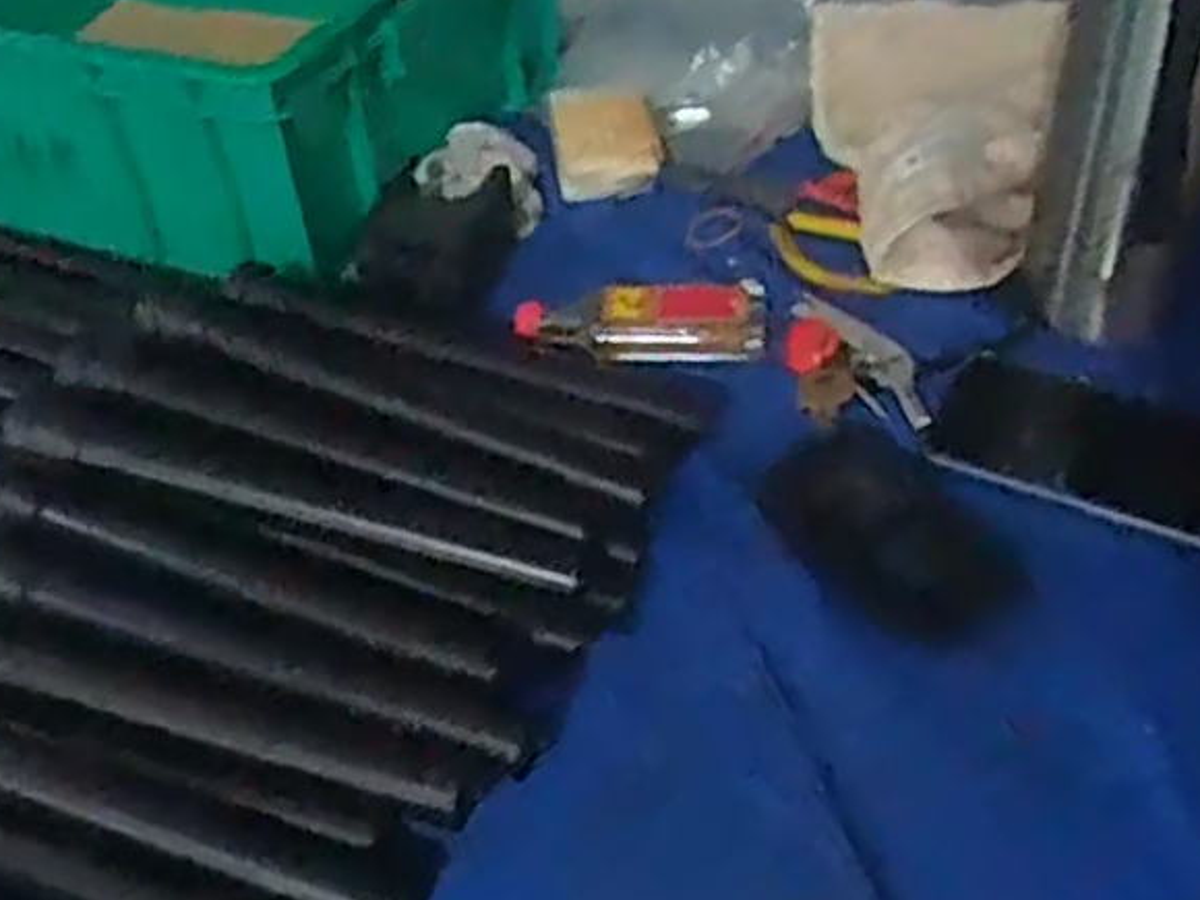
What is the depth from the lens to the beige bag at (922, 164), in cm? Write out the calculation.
Edge pixels: (939, 0), (939, 293)
Real span across the view ~ 15.5 cm
Span in the image = 293 - 0 = 293 px
Focal length ~ 1380 px
Depth = focal length * real span / span in the image = 1380 * 15.5 / 293 = 73.0 cm
